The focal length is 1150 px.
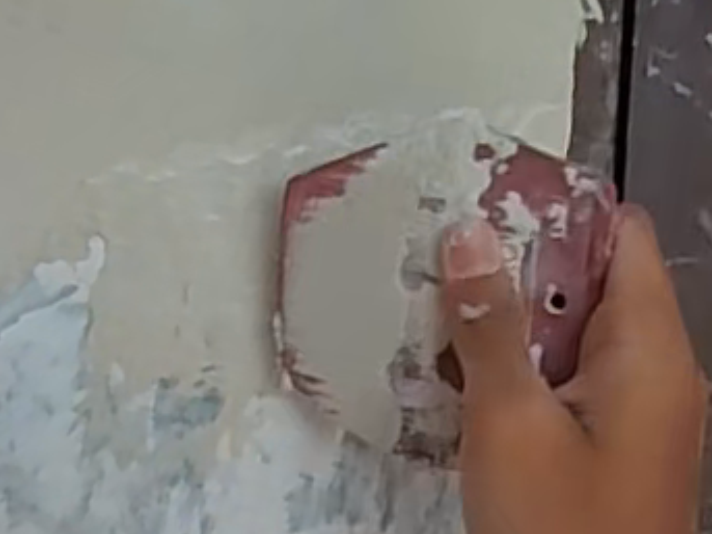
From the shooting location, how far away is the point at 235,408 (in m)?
0.366

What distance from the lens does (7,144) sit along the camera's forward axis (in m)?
0.343

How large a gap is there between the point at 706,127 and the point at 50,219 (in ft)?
0.806

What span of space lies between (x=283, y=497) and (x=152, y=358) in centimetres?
6.2

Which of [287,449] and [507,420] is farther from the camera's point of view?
[287,449]

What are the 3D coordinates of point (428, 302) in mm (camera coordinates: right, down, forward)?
(21, 10, 334)

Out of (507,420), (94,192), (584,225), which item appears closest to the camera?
(507,420)

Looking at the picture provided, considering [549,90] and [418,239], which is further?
[549,90]

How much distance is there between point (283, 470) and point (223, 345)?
45 millimetres

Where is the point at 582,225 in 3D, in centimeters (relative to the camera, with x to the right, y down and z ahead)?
(6.2, -1.1, 31.8)

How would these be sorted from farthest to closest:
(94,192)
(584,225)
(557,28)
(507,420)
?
(557,28) → (94,192) → (584,225) → (507,420)

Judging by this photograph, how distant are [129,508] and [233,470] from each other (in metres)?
0.034

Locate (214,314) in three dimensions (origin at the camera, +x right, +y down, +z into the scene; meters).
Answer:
(-0.045, 0.015, 0.362)

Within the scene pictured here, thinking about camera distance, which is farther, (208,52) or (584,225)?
(208,52)

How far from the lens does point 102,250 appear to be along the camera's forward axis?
352 millimetres

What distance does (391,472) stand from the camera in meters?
0.380

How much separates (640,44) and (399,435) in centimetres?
18.4

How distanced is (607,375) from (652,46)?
0.181 m

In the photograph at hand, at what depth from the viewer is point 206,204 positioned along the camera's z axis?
0.359 m

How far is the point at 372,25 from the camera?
1.216 ft

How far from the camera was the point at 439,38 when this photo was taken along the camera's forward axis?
37.7cm

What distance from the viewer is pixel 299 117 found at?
36.7 centimetres

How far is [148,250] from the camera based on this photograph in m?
0.356
